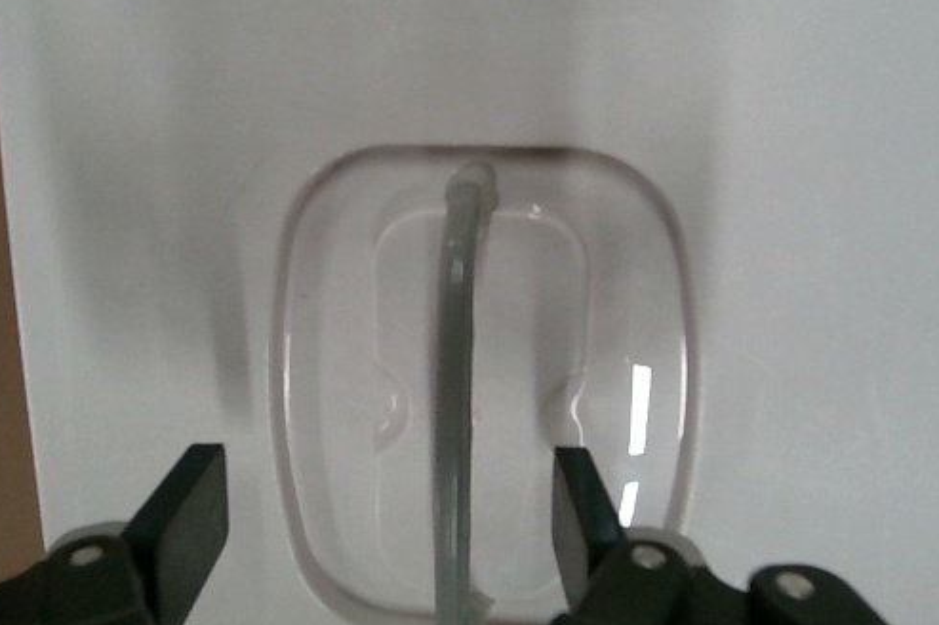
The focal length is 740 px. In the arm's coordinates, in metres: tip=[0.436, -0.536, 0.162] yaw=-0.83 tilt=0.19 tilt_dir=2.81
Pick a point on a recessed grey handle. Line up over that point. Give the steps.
Recessed grey handle: pixel (463, 383)
Spot straight below the gripper: (415, 437)
Error right in the image: about 0.012 m
Error up in the image: about 0.016 m
Image right, in the arm's axes = (cos(yaw), sin(yaw)) = (cos(-0.83), sin(-0.83)) = (0.675, -0.738)
Image up, in the arm's axes = (-sin(yaw), cos(yaw)) = (0.738, 0.675)
Move = error right * image right + error up * image up = 0.012 * (0.675, -0.738) + 0.016 * (0.738, 0.675) = (0.020, 0.002) m
Goal = tip + move = (0.436, -0.536) + (0.020, 0.002) = (0.456, -0.534) m
Distance to move = sqrt(0.020^2 + 0.002^2) = 0.02010 m
Lined up to begin with (within 0.02 m)? 0.02010 >= 0.02, so no
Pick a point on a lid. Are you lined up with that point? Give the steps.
Lid: pixel (389, 2)
Spot straight below the gripper: (415, 437)
Error right in the image: about -0.004 m
Error up in the image: about 0.110 m
Image right, in the arm's axes = (cos(yaw), sin(yaw)) = (cos(-0.83), sin(-0.83)) = (0.675, -0.738)
Image up, in the arm's axes = (-sin(yaw), cos(yaw)) = (0.738, 0.675)
Move = error right * image right + error up * image up = -0.004 * (0.675, -0.738) + 0.110 * (0.738, 0.675) = (0.078, 0.077) m
Goal = tip + move = (0.436, -0.536) + (0.078, 0.077) = (0.514, -0.459) m
Distance to move = sqrt(0.078^2 + 0.077^2) = 0.110 m
Lined up (within 0.02 m)? 0.110 >= 0.02, so no
